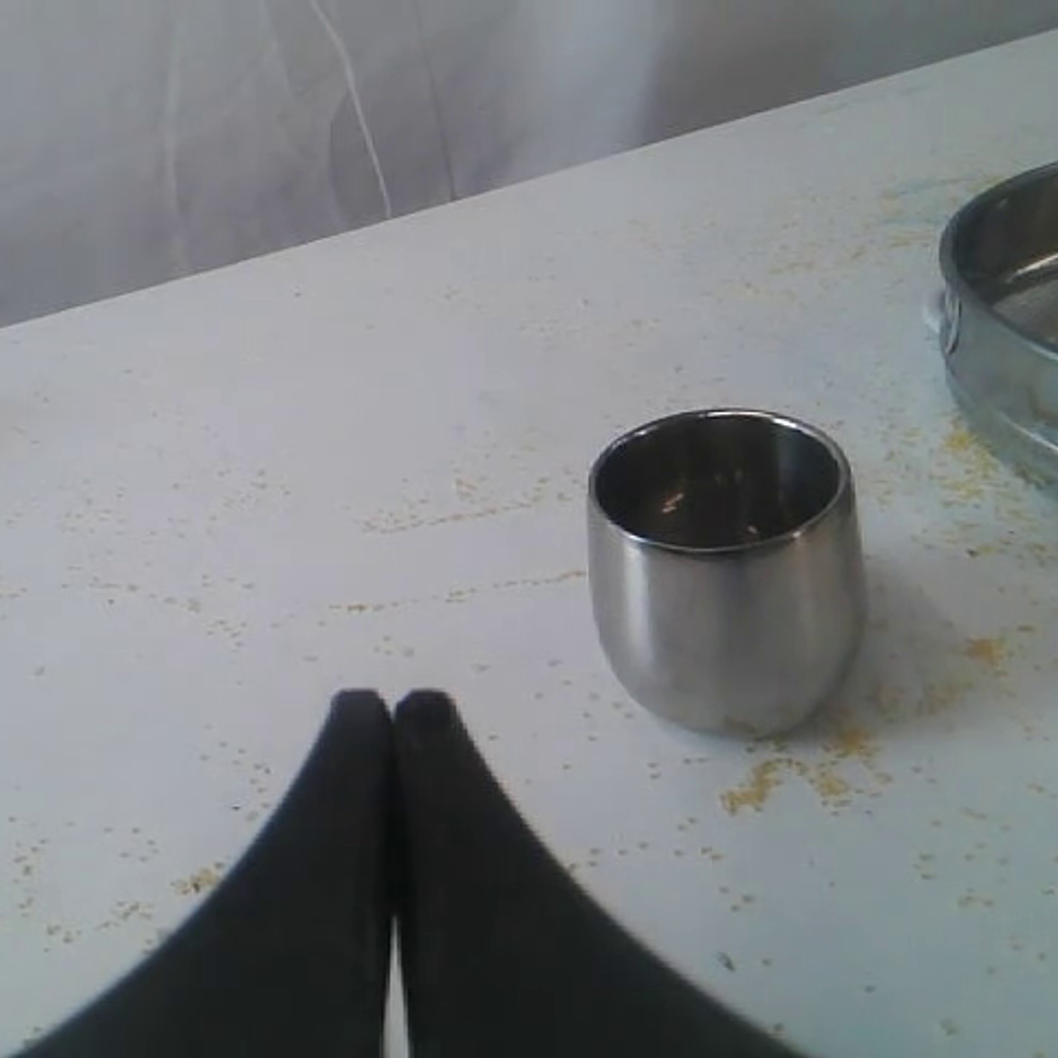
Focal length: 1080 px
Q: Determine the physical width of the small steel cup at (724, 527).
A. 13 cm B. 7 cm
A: B
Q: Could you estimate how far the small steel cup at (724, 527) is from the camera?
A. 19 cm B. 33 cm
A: B
